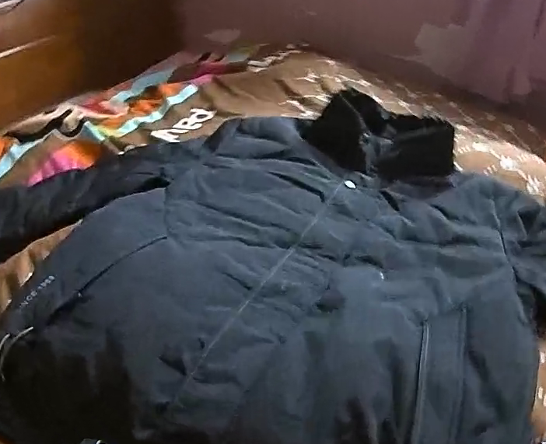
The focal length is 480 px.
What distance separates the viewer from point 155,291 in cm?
43.7

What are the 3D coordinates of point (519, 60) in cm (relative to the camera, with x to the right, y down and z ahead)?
(62.8, -45.6, 109.7)

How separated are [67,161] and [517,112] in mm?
1128

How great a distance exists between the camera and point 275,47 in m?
1.31

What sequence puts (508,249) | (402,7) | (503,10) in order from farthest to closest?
(402,7) → (503,10) → (508,249)

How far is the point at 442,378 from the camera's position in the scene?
0.39 meters

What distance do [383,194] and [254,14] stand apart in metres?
1.05

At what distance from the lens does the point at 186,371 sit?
1.266ft

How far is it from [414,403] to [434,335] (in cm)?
8.9

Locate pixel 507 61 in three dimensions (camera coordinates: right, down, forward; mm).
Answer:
(606, -457, 1122)

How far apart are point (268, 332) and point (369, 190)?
33.2 cm

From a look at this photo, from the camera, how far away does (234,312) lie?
44.6cm

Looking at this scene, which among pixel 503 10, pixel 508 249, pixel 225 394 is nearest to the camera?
pixel 225 394

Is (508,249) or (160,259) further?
(508,249)

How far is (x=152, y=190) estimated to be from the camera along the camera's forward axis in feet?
2.06

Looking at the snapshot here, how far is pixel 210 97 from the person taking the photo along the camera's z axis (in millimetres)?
1085

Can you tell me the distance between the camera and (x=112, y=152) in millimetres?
825

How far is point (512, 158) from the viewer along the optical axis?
0.75 metres

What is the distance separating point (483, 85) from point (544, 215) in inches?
29.37

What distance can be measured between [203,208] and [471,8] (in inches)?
41.56

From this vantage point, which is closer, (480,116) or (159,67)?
(480,116)

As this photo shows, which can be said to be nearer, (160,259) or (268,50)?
(160,259)

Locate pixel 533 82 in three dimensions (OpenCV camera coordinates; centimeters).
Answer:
(69.3, -41.5, 113.8)
